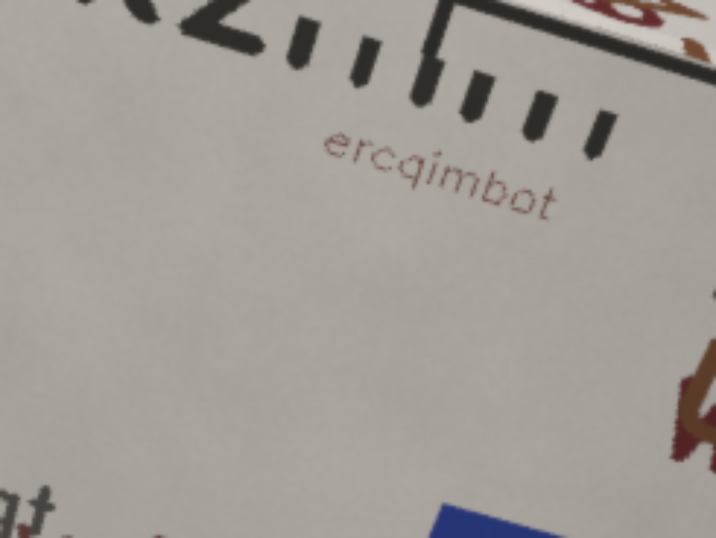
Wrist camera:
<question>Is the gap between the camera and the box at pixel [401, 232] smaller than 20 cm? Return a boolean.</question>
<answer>True</answer>
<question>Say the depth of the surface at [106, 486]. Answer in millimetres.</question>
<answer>136 mm.</answer>
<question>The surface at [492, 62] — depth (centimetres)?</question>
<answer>11.3 cm.</answer>
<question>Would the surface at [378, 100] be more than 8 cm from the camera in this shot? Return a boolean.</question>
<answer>True</answer>
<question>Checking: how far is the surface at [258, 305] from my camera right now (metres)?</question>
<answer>0.125 m.</answer>
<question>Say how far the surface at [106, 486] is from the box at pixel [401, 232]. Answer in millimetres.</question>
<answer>37 mm.</answer>
